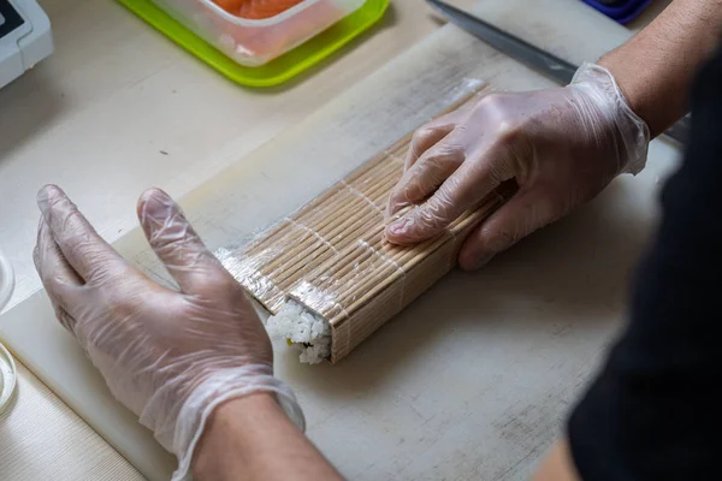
| estimated width of the transparent latex glove at pixel x=522, y=153 | 9.1cm |
